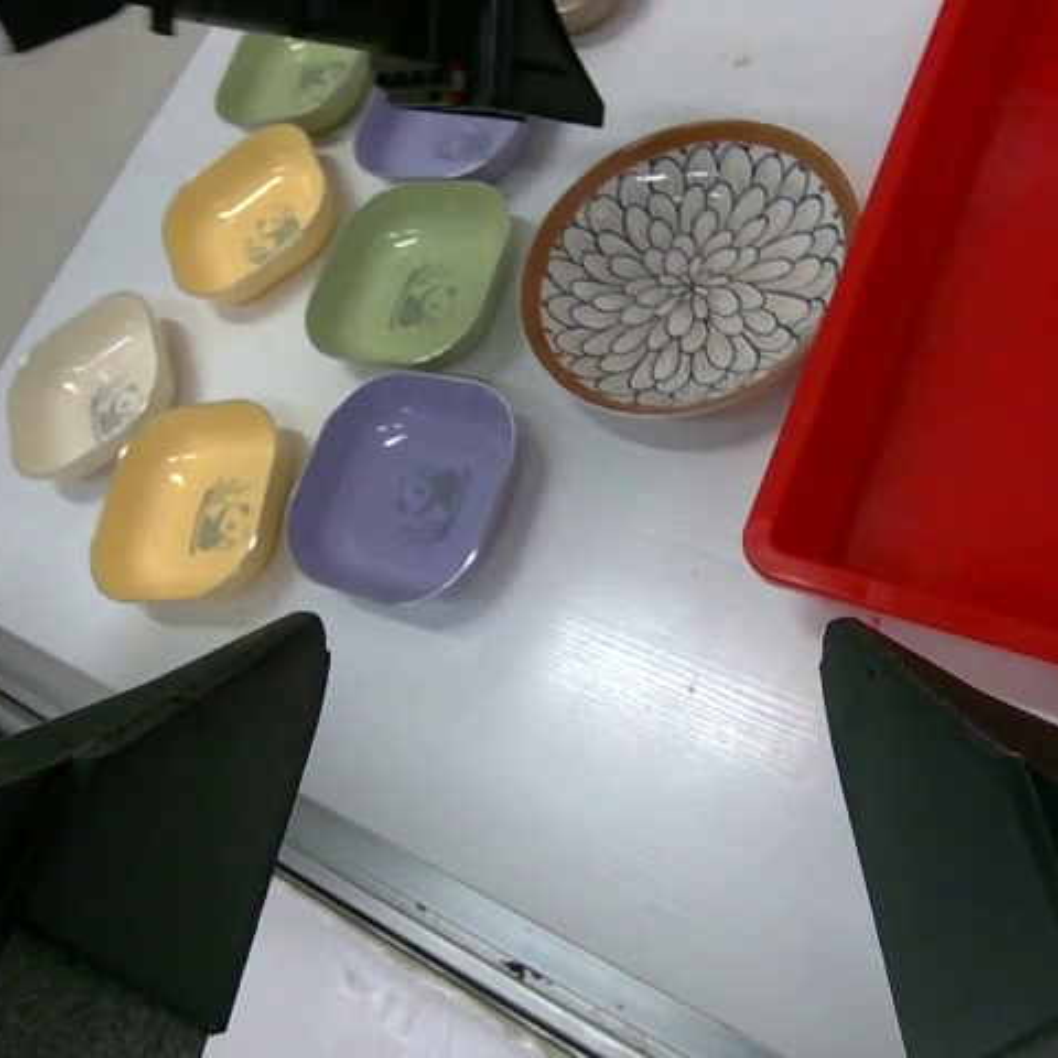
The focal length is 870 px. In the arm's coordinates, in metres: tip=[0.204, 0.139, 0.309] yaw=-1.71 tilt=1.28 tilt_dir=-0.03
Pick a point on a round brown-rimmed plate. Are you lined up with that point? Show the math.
Round brown-rimmed plate: pixel (684, 265)
Spot straight below the gripper: (818, 791)
Offset right in the picture ≈ -0.054 m
Offset up in the picture ≈ 0.318 m
Picture right, in the arm's axes = (cos(yaw), sin(yaw)) = (cos(-1.71), sin(-1.71)) = (-0.139, -0.990)
Picture up, in the arm's axes = (-sin(yaw), cos(yaw)) = (0.990, -0.139)
Move = offset right * picture right + offset up * picture up = -0.054 * (-0.139, -0.990) + 0.318 * (0.990, -0.139) = (0.322, 0.009) m
Target = tip + move = (0.204, 0.139) + (0.322, 0.009) = (0.526, 0.148) m
Distance to move = sqrt(0.322^2 + 0.009^2) = 0.322 m
Lined up (within 0.02 m)? 0.322 >= 0.02, so no
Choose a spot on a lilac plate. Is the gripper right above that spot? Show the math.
Lilac plate: pixel (395, 505)
Spot straight below the gripper: (818, 791)
Offset right in the picture ≈ -0.248 m
Offset up in the picture ≈ 0.181 m
Picture right, in the arm's axes = (cos(yaw), sin(yaw)) = (cos(-1.71), sin(-1.71)) = (-0.139, -0.990)
Picture up, in the arm's axes = (-sin(yaw), cos(yaw)) = (0.990, -0.139)
Move = offset right * picture right + offset up * picture up = -0.248 * (-0.139, -0.990) + 0.181 * (0.990, -0.139) = (0.214, 0.220) m
Target = tip + move = (0.204, 0.139) + (0.214, 0.220) = (0.418, 0.359) m
Distance to move = sqrt(0.214^2 + 0.220^2) = 0.307 m
Lined up (within 0.02 m)? 0.307 >= 0.02, so no
